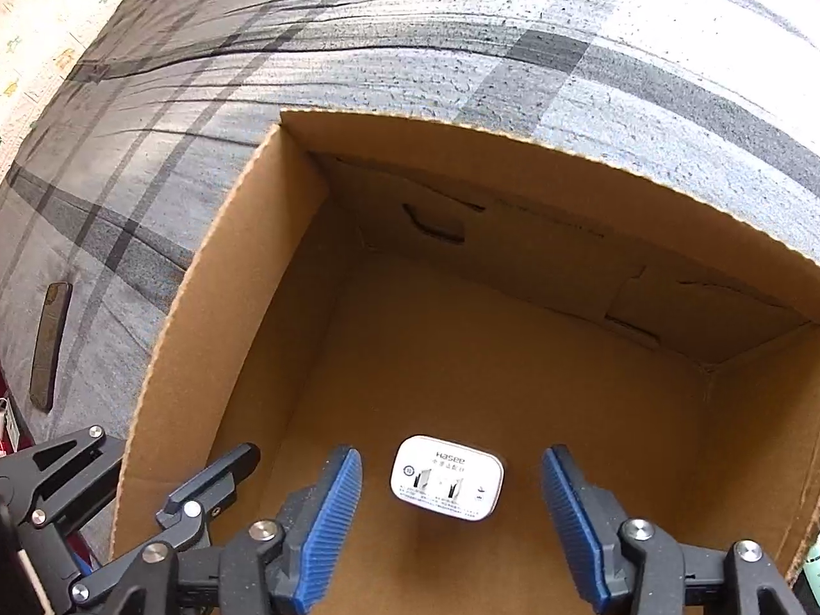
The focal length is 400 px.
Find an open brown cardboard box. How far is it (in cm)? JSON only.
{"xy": [589, 355], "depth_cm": 19.4}
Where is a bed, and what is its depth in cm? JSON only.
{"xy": [653, 66], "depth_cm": 22.9}
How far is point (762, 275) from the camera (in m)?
0.094
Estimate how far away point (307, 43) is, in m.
0.306
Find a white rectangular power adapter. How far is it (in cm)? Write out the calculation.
Location: (446, 479)
Edge pixels: (394, 463), (500, 493)
Size in pixels = √((500 - 394)² + (493 - 463)²) = 110 px
True size ≈ 4.3 cm
Distance from the camera = focal length · true size / size in pixels = 400 · 4.3 / 110 = 15.6 cm
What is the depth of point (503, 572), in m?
0.179
